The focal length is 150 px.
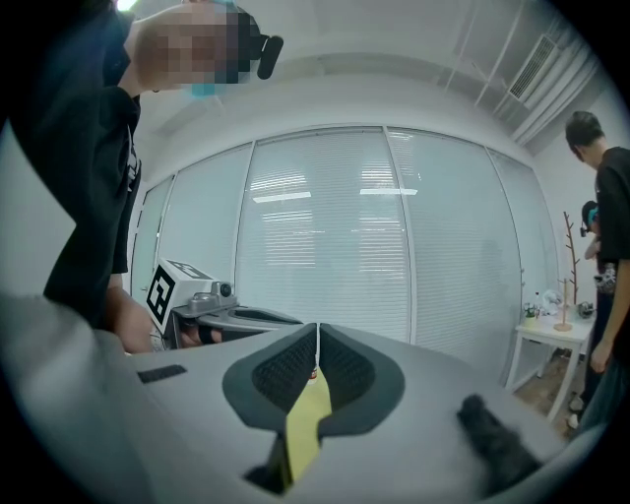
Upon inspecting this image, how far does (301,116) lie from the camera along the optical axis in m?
1.077

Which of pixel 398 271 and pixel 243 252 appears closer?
pixel 398 271

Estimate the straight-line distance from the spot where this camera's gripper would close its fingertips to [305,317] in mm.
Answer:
794

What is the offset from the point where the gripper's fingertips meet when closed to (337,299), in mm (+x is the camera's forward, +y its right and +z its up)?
(707, 122, -224)

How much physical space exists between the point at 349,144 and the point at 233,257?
117.6 cm

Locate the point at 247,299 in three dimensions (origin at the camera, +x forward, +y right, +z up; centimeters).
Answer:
(88.9, -45.0, -31.8)

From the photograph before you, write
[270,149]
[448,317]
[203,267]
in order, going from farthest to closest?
[270,149] → [203,267] → [448,317]

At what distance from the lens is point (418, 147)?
0.876 metres

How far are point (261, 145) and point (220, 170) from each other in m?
0.441

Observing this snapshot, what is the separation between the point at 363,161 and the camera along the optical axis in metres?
0.923

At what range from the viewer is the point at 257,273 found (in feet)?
2.976

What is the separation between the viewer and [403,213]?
821 millimetres

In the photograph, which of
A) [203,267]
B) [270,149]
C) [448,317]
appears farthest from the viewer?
[270,149]

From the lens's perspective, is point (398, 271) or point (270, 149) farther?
point (270, 149)

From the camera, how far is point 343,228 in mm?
872

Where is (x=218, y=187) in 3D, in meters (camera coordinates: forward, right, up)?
(1.078, -0.845, 0.543)

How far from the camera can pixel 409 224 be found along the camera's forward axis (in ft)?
2.617

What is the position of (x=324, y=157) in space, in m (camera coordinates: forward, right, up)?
(0.975, 0.054, 0.675)

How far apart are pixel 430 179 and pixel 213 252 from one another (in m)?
1.645

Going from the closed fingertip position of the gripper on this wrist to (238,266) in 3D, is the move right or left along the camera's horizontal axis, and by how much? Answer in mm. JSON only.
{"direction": "left", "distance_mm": 521}

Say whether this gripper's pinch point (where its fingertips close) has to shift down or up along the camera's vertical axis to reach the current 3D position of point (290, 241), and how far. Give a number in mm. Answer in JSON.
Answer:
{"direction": "up", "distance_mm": 110}

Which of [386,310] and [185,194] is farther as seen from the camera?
[185,194]

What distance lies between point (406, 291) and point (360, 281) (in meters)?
0.271

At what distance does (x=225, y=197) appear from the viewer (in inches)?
40.96

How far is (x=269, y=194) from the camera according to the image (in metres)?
0.989

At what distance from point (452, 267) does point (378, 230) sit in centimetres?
52.4

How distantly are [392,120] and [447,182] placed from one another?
27.67 inches
